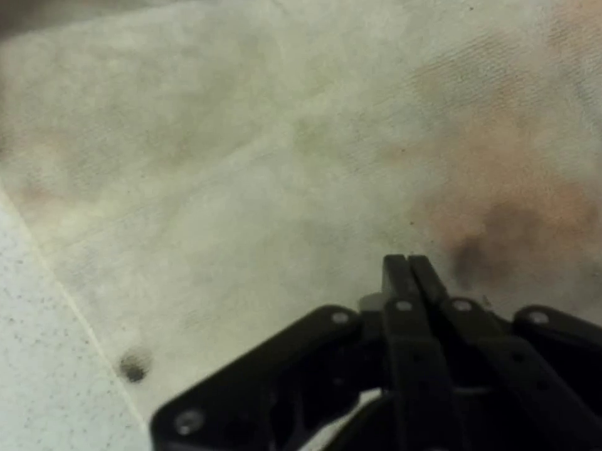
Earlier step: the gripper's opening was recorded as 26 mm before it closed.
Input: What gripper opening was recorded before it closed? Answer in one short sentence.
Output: The recorded gripper opening was 26 mm.
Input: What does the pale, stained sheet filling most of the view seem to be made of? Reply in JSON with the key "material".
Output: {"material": "fabric"}
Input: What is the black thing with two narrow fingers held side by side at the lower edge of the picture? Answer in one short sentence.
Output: It is a gripper.
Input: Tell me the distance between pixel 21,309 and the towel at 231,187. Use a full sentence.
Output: Measured in 3D, the distance from pixel 21,309 to the towel at 231,187 is 12.2 centimetres.
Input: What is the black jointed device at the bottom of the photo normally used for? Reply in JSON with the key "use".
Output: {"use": "gripping and picking up objects"}
